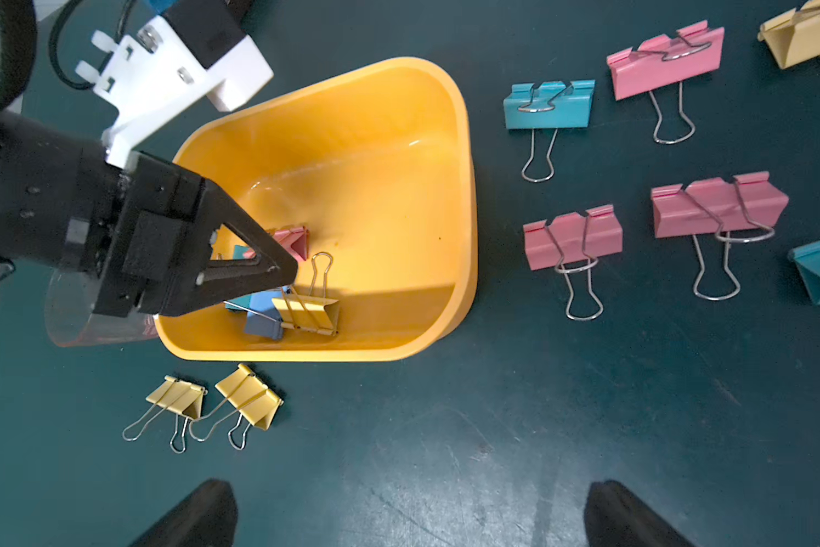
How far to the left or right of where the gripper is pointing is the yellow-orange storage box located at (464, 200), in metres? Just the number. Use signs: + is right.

0.030

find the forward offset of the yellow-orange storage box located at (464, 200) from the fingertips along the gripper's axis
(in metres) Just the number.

0.127

